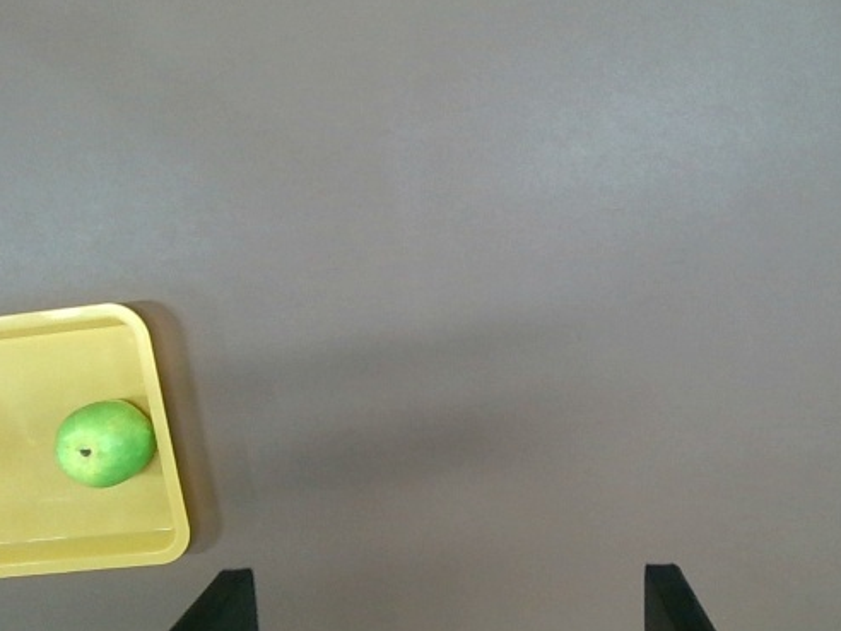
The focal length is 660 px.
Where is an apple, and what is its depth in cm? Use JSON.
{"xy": [106, 443], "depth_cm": 60.5}
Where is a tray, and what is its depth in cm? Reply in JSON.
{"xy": [11, 377], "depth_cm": 66.0}
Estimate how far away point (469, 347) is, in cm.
62.2
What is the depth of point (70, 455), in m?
0.599
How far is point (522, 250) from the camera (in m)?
0.602
